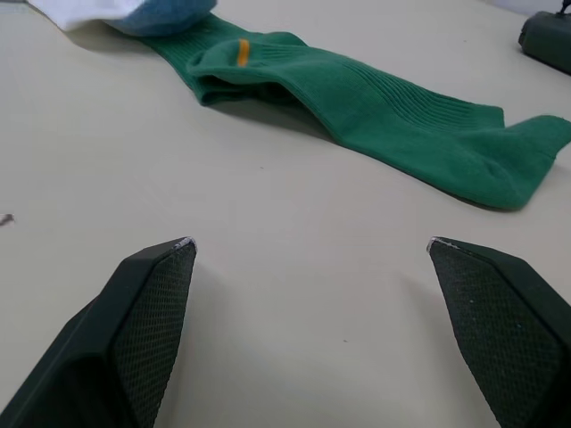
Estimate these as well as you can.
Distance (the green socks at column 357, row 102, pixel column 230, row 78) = 6.7 cm
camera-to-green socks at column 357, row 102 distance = 18.5 cm
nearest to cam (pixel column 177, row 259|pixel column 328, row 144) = Pixel column 177, row 259
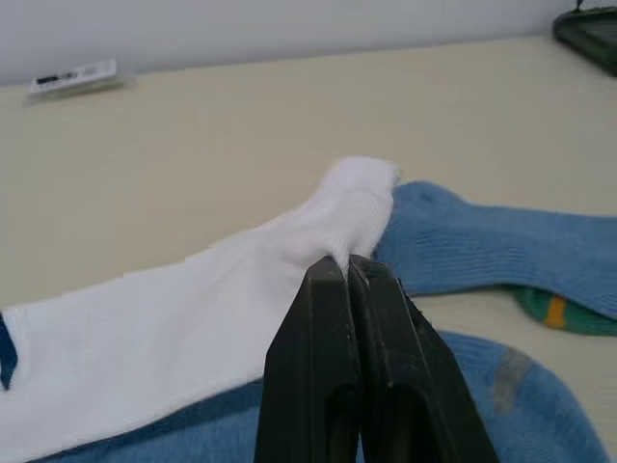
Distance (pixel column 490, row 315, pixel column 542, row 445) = 6.0 cm
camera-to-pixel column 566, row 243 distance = 20.8 cm
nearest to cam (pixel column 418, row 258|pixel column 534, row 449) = Pixel column 534, row 449
